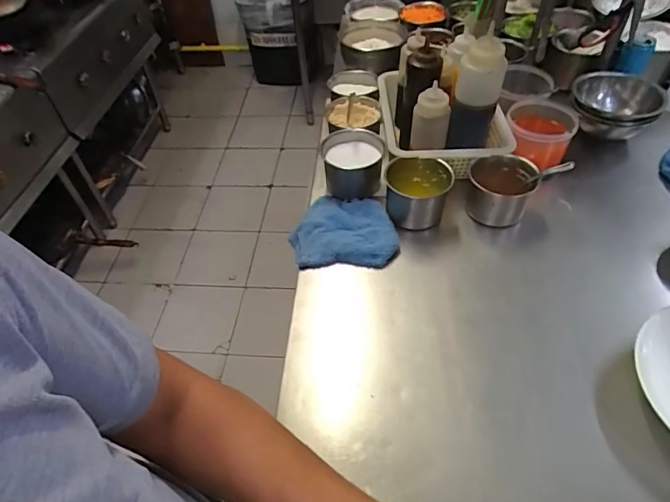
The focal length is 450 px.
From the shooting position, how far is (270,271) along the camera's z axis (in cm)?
186.2

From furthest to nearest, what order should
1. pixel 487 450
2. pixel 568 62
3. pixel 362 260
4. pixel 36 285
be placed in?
pixel 568 62, pixel 362 260, pixel 487 450, pixel 36 285

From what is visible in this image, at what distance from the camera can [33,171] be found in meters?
1.64

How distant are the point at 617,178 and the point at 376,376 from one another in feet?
2.06

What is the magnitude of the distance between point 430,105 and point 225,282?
1307mm

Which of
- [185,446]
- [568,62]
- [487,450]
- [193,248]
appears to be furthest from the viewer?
[193,248]

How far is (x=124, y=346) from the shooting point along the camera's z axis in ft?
1.11

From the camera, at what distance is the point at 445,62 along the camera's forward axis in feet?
2.86

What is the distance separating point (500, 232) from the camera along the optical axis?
807 mm

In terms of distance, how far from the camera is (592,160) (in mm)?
919

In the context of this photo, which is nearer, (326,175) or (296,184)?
(326,175)

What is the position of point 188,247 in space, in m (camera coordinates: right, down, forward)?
(-0.666, -0.014, 2.032)

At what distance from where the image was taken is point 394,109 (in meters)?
1.02

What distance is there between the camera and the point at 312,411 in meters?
0.60

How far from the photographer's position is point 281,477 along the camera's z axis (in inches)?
15.21

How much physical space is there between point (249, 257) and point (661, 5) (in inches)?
62.33

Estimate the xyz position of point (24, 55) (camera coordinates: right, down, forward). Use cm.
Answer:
(-111.0, -69.8, 159.9)

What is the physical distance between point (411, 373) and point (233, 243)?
60.20 inches

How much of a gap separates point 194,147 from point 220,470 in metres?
2.36

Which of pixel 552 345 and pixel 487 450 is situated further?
pixel 552 345

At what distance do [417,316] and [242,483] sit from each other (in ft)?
1.25

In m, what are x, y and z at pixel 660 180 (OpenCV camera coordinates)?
(0.618, -0.134, 0.849)

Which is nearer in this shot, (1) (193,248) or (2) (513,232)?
(2) (513,232)
